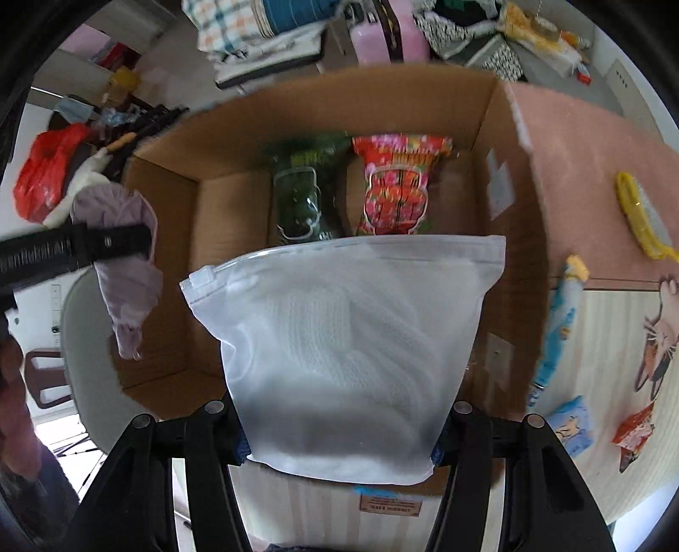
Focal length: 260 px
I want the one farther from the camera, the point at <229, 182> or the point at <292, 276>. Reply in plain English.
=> The point at <229, 182>, it's more distant.
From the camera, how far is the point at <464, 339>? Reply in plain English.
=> Approximately 0.078 m.
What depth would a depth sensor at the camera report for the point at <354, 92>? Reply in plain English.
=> Roughly 0.144 m from the viewpoint.
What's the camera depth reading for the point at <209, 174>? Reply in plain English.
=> Approximately 0.254 m.
